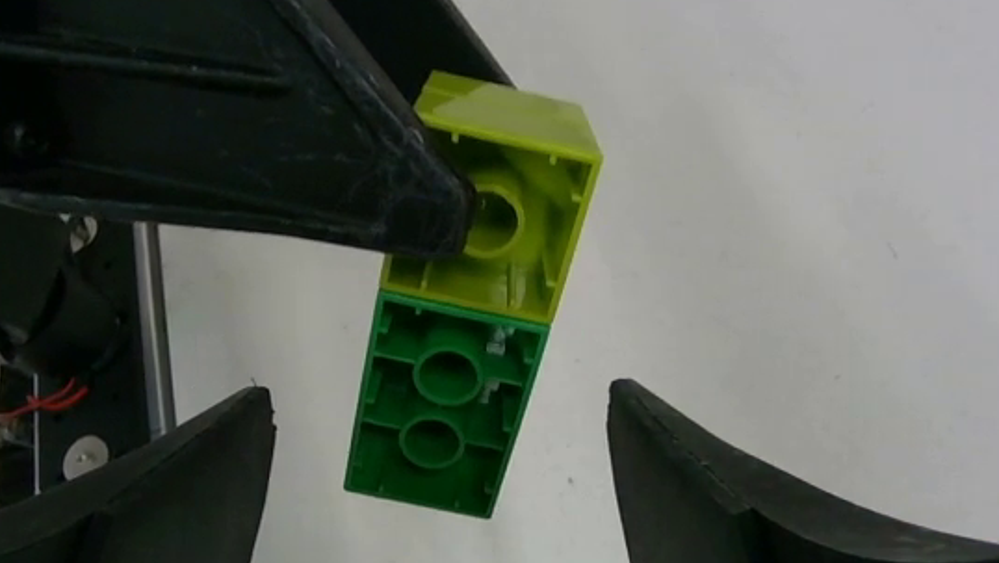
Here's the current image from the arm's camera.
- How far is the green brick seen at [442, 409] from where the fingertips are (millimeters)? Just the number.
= 7
